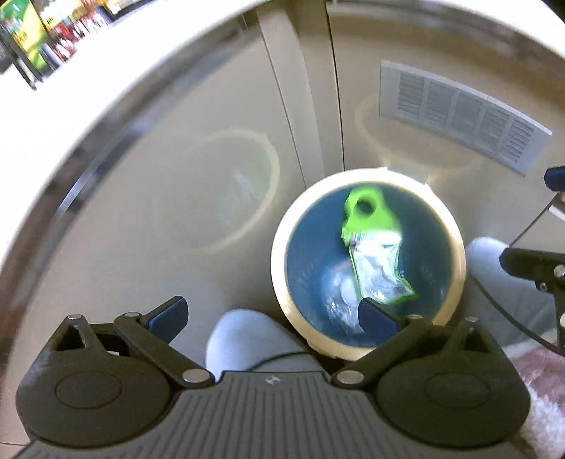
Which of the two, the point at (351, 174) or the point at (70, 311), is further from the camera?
point at (351, 174)
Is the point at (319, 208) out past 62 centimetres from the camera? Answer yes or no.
no
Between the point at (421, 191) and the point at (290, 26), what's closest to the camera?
point at (290, 26)
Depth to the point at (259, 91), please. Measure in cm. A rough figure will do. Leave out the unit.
27
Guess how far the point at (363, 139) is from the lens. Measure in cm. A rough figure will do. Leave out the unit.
39
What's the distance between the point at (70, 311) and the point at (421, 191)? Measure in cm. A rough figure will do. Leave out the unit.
48
